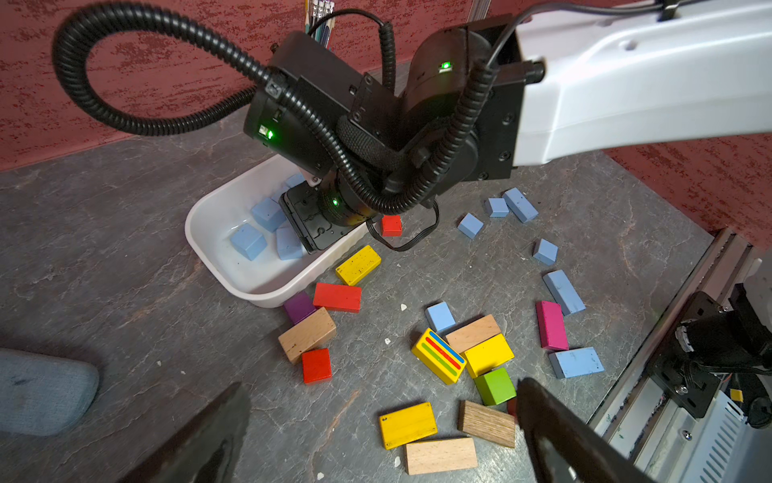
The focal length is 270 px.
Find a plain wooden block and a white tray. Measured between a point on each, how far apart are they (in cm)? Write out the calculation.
Plain wooden block: pixel (443, 455), depth ≈ 28.4 cm
White tray: pixel (263, 280), depth ≈ 36.1 cm
Offset across the image ≈ 27.4 cm
Depth offset = 36.1 - 28.4 = 7.7 cm
Total distance = √(offset across the image² + depth offset²) = √(27.4² + 7.7²) = 28.5 cm
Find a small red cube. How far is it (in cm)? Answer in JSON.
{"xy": [317, 369], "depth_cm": 29.4}
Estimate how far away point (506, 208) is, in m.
0.469
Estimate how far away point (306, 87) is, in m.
0.151
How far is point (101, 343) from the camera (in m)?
0.303
